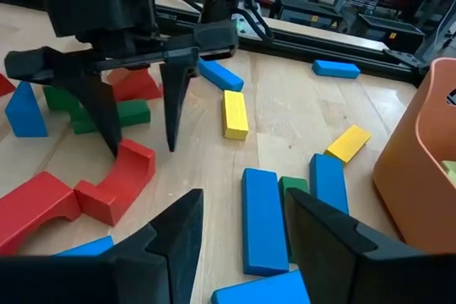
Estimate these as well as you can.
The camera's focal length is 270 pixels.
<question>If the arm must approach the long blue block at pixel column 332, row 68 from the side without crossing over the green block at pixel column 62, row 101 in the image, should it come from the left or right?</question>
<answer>right</answer>
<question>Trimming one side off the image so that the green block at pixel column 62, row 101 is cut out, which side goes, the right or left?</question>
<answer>left</answer>
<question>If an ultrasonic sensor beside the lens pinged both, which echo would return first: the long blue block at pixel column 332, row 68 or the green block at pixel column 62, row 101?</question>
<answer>the green block</answer>
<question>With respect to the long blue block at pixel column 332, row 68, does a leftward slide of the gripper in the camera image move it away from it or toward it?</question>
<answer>away from it</answer>
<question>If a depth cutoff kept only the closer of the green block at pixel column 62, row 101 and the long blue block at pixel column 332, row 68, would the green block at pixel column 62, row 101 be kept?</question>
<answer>yes</answer>
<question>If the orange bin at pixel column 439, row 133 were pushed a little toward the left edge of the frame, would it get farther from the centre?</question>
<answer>no</answer>
